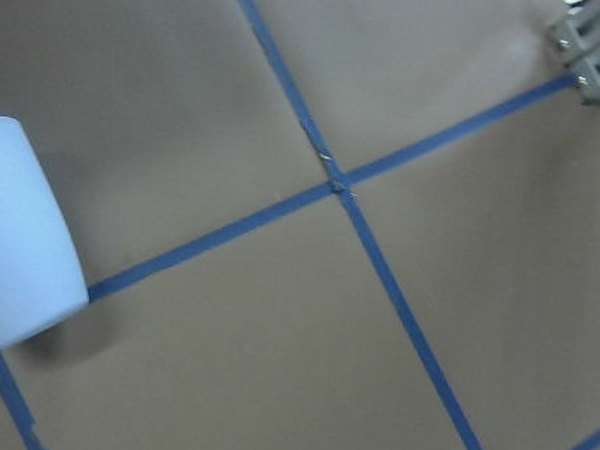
Which one is closer to the lens, the spot at column 41, row 186 or the spot at column 197, row 41, in this image?
the spot at column 41, row 186
Between the spot at column 487, row 122 and the spot at column 414, row 267, how far is it?
5.0in
Check whether the distance from the camera to the spot at column 414, row 267 is below 40in.
yes
Check whether the distance from the camera to the spot at column 487, row 122 is below 35in.
yes
depth from camera for the spot at column 542, row 97
20.0in
Could you estimate how far the spot at column 593, row 243 is from the camera?
19.4in
Need depth of the spot at column 433, row 98 from the camera.
19.0in
